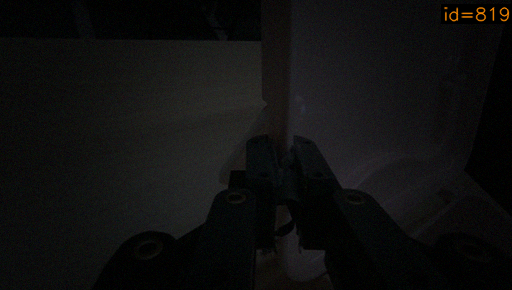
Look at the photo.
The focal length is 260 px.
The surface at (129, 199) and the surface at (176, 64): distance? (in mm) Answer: 226 mm.
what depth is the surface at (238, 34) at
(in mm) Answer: 1807 mm.
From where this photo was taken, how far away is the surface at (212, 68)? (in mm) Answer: 418 mm.
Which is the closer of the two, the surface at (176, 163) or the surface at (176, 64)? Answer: The surface at (176, 163).
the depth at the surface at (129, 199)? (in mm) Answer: 247 mm.
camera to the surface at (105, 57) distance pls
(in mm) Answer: 351 mm.
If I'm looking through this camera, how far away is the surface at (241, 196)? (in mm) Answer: 72 mm.
